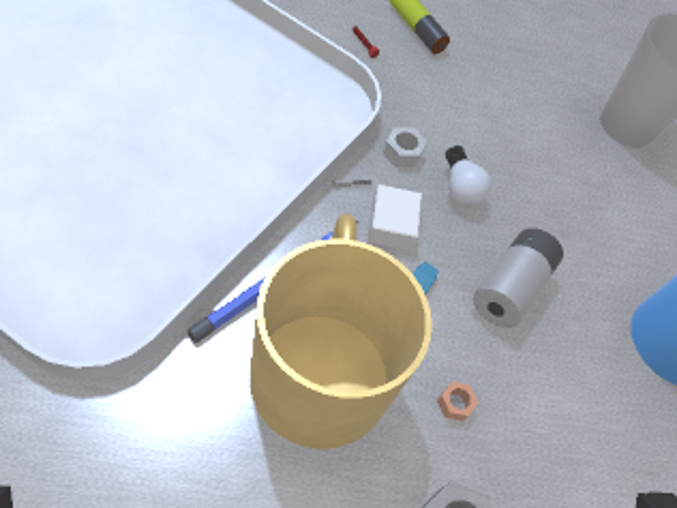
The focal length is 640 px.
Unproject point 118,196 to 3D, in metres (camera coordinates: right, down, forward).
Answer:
(-0.141, -0.037, 0.414)

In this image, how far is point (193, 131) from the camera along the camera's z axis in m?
0.452

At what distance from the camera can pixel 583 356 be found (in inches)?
16.19

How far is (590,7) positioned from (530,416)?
0.411 meters

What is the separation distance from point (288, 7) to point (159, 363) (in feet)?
1.062

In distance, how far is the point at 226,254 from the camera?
0.404 metres

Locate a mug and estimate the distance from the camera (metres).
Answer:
(335,339), 0.384 metres

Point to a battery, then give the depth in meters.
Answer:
(519,277), 0.395 meters

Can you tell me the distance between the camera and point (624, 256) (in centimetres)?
46.1

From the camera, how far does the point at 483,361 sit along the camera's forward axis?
0.397m

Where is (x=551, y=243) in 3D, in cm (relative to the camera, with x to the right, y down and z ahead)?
(13.6, -0.6, 41.4)

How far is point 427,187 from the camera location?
46.5 centimetres

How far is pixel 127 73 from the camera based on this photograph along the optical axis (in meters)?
0.470

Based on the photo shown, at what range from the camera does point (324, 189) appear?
448mm

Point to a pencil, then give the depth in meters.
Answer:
(230, 309), 0.377 meters
